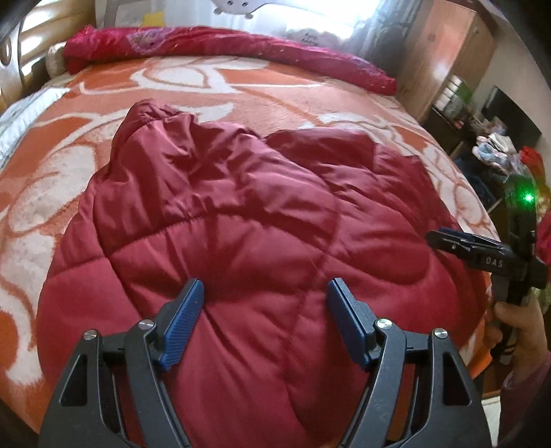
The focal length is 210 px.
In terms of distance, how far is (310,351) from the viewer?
0.095 m

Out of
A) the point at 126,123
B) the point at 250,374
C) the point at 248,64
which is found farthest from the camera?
the point at 248,64

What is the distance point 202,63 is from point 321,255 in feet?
2.661

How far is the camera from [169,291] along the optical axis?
0.342ft

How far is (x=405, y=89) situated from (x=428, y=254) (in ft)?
8.122

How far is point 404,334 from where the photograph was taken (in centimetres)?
5.9

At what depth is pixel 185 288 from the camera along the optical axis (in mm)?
96

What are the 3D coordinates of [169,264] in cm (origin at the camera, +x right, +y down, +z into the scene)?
(-5.4, 2.2, 11.1)

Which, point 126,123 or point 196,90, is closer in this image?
point 126,123

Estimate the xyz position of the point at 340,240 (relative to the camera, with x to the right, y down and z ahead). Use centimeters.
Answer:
(5.1, 1.0, 13.9)

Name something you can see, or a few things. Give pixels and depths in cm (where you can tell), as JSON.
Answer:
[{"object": "brown wooden wardrobe", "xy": [447, 51]}, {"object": "dark red quilted puffer jacket", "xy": [240, 214], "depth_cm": 13.9}]

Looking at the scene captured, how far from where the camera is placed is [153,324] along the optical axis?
68 millimetres

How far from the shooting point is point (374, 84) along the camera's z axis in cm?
85.7

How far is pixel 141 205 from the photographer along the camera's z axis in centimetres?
12.3

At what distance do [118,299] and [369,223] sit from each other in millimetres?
179

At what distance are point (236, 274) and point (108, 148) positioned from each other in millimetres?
340

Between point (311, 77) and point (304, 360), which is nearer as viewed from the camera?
point (304, 360)

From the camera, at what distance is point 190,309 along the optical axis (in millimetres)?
89
